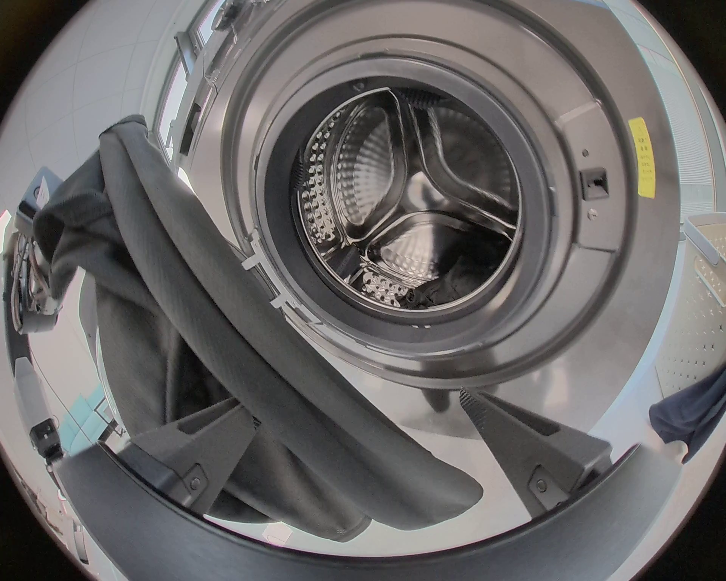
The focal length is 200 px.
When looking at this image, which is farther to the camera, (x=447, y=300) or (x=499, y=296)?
(x=447, y=300)

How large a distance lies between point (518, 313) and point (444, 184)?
309mm

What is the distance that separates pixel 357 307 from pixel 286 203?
0.647 ft

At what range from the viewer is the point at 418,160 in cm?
34.7

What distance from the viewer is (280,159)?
0.191 m

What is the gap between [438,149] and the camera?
32.3 centimetres

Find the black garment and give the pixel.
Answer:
(226, 325)

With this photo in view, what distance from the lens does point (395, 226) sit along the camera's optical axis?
1.541ft

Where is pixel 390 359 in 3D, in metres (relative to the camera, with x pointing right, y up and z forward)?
(0.040, -0.107, 0.292)

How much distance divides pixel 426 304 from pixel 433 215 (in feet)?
0.699

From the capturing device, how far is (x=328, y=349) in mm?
351

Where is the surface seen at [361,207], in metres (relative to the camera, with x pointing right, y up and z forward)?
(-0.007, 0.216, 0.491)

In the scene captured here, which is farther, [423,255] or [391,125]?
[423,255]

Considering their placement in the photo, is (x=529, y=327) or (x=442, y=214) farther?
(x=442, y=214)

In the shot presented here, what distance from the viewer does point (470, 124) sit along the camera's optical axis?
11.00 inches

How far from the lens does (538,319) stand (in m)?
0.145

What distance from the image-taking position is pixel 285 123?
0.142 meters

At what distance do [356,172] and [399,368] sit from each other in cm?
44.7
